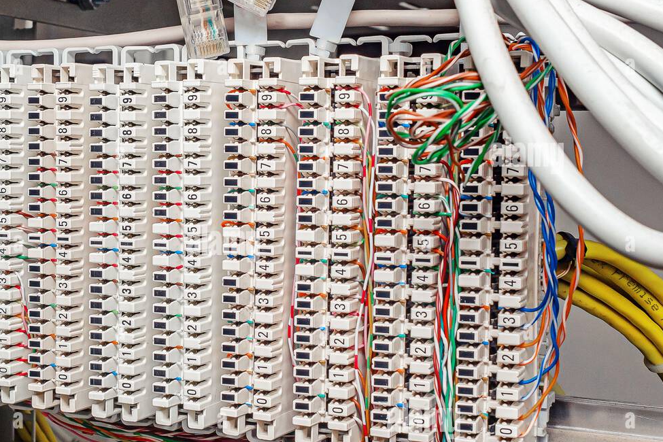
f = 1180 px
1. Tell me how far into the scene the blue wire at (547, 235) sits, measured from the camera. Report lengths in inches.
13.2 in
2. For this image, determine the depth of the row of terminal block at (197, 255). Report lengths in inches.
14.2 in
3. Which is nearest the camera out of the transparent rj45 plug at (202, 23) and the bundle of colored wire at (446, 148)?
the bundle of colored wire
